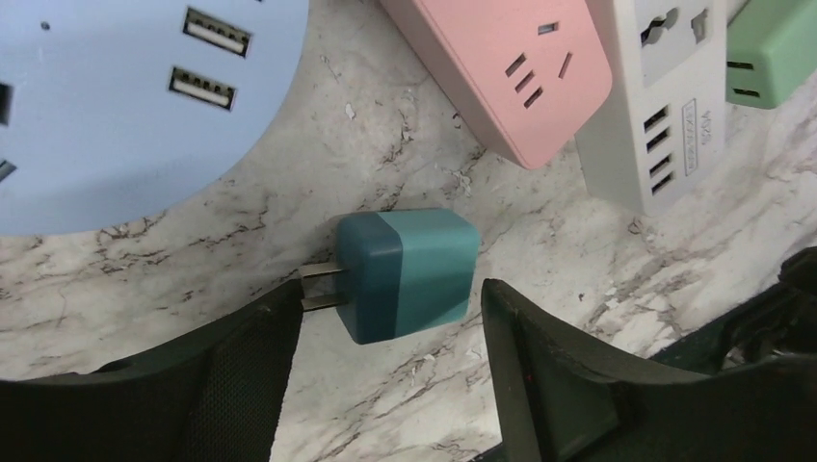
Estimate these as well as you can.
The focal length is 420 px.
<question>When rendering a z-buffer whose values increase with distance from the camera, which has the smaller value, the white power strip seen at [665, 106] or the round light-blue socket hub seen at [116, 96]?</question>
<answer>the round light-blue socket hub</answer>
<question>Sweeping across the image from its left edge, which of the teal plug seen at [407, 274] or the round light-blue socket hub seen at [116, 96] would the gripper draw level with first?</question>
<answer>the round light-blue socket hub</answer>
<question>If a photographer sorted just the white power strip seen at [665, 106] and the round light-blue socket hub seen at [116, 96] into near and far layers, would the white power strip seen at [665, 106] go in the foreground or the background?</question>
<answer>the background</answer>
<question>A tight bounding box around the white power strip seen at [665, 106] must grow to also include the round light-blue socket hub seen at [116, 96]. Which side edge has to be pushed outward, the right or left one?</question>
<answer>left</answer>
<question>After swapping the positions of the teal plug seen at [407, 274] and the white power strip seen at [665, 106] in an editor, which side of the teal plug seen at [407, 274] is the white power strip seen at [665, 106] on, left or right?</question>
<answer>left</answer>
